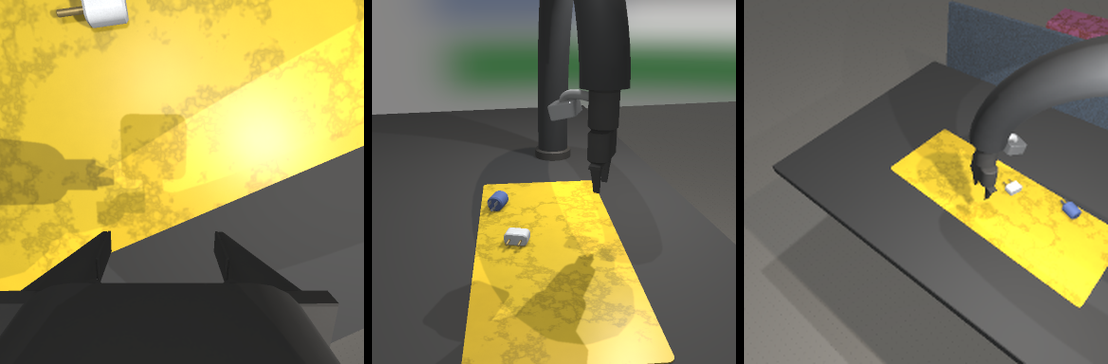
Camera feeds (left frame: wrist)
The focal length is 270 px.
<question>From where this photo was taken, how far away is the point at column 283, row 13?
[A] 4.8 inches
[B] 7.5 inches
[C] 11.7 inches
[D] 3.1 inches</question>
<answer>B</answer>
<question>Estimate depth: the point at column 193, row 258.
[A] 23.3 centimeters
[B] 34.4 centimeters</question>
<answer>A</answer>
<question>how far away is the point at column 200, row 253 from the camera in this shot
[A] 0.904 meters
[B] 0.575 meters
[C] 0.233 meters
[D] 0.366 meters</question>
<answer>C</answer>
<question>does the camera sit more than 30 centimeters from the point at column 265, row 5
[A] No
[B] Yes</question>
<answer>A</answer>
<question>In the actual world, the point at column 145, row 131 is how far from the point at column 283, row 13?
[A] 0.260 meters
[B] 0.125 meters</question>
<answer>B</answer>
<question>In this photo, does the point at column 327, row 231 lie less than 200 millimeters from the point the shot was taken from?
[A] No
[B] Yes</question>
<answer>A</answer>
